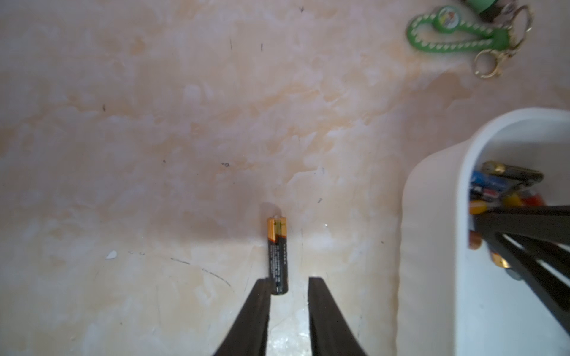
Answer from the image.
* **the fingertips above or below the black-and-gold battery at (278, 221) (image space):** below
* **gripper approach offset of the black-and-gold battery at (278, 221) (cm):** 5.0
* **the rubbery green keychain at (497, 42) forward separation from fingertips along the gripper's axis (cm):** 14.2
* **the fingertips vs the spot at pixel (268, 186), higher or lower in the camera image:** lower
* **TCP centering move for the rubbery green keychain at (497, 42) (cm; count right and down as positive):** [18.4, -10.7]
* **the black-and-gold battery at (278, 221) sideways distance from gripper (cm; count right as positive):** -0.7
